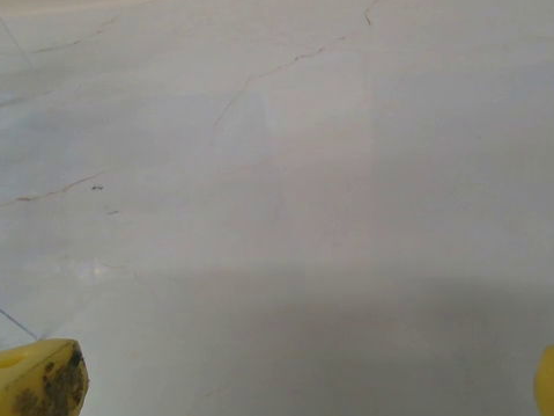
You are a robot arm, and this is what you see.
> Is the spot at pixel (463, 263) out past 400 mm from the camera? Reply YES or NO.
NO.
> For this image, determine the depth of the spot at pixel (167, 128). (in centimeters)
28.0 cm.
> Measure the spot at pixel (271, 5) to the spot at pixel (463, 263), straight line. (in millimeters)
268 mm.
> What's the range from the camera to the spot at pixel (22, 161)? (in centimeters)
28.2 cm.
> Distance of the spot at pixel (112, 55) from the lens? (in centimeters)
34.8 cm.
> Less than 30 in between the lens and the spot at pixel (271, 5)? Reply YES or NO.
YES.
